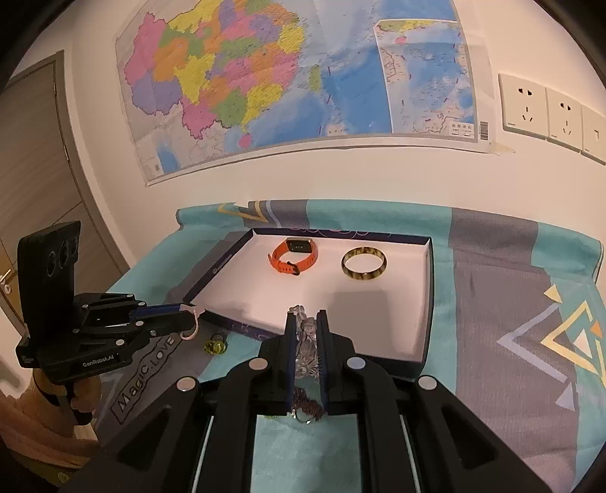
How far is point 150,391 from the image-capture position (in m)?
0.20

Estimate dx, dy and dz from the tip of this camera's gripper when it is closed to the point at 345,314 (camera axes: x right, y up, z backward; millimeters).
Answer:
(45, -22, -124)

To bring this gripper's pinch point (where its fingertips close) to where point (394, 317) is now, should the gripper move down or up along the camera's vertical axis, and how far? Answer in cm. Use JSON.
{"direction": "down", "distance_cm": 2.3}

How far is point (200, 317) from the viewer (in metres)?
0.29

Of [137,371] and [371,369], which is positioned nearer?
[371,369]

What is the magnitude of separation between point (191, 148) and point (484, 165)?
609mm

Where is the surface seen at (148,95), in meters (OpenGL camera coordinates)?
(-0.436, 0.464, -0.409)

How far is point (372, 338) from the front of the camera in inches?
8.66

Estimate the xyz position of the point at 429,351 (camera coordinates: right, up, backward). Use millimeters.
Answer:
(122, -88, -192)

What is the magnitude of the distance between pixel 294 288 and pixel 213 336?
123mm

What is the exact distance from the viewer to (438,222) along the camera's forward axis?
320 mm

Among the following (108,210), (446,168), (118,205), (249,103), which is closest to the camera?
(446,168)

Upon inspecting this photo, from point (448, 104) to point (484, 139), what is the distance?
73mm

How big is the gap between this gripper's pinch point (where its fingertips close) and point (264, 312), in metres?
0.16

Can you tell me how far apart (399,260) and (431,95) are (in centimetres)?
24.9

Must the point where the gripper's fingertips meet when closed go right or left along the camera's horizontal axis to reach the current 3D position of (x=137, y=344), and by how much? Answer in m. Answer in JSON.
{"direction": "left", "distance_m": 0.125}

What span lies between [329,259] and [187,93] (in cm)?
48.6

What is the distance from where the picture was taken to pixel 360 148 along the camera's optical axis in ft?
1.09

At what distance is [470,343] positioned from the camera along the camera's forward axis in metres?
0.18

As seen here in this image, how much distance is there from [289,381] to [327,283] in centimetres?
23.0

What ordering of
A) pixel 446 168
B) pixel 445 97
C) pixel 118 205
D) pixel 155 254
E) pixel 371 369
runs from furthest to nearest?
pixel 118 205 > pixel 155 254 > pixel 446 168 > pixel 445 97 > pixel 371 369

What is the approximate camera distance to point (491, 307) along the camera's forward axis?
0.658 feet

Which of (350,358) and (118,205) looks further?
(118,205)

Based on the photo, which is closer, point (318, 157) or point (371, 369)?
point (371, 369)

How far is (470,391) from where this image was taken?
0.470 ft

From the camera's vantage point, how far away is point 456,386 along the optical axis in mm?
153

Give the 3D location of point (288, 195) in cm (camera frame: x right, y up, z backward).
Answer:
(-3.3, 13.1, -44.8)
